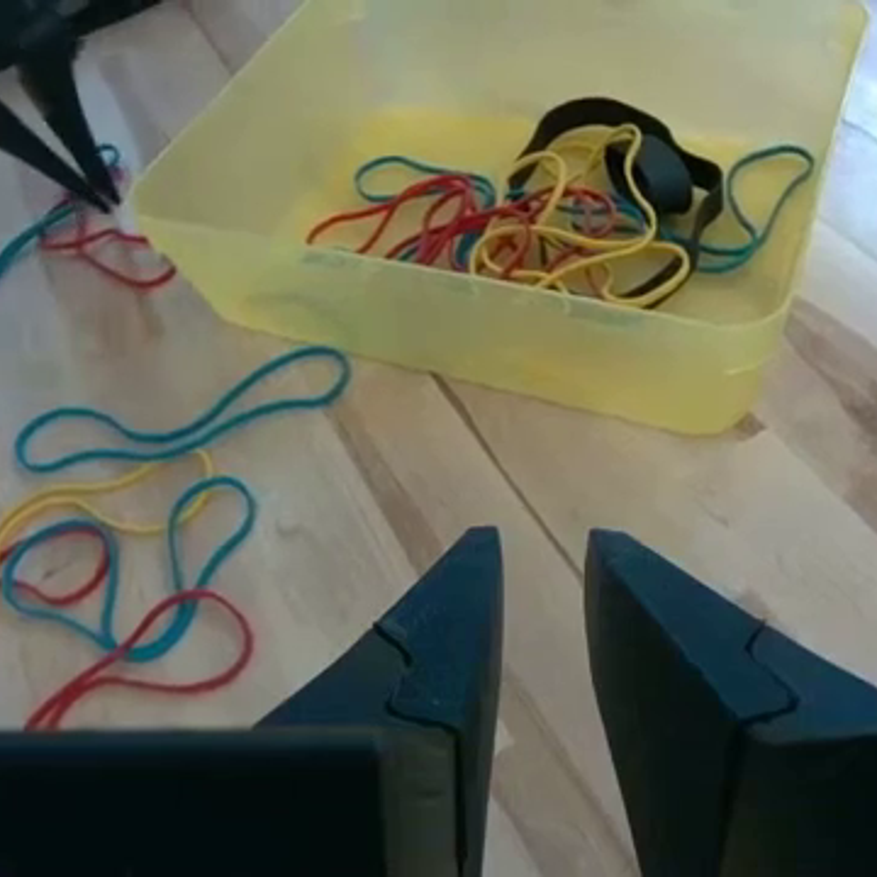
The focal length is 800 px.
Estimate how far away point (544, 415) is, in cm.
29.9
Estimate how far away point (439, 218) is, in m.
0.367
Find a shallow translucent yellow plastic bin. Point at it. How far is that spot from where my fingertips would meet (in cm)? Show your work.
Where the fingertips would meet: pixel (559, 570), depth: about 10.9 cm
Shallow translucent yellow plastic bin: pixel (427, 81), depth: about 41.9 cm
Forward = object depth - fingertip depth = 41.9 - 10.9 = 31.0 cm
Right of the fingertips: about -3.9 cm
Down from the fingertips: about -20.5 cm
Straight-line distance = sqrt(forward^2 + right^2 + down^2) = sqrt(31.0^2 + (-3.9)^2 + (-20.5)^2) = 37.4 cm
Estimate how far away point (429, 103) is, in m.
0.424
